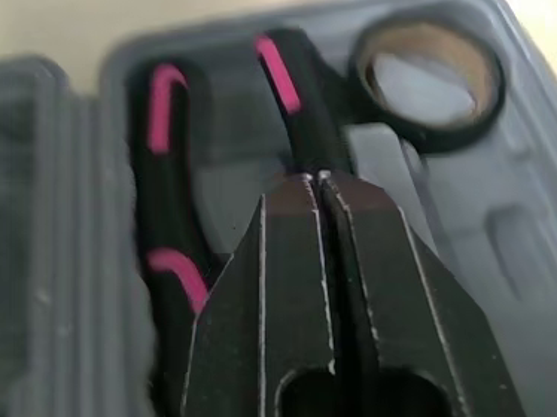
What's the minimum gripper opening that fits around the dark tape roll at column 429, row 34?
about 4.4cm
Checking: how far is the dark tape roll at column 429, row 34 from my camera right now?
about 16.8cm
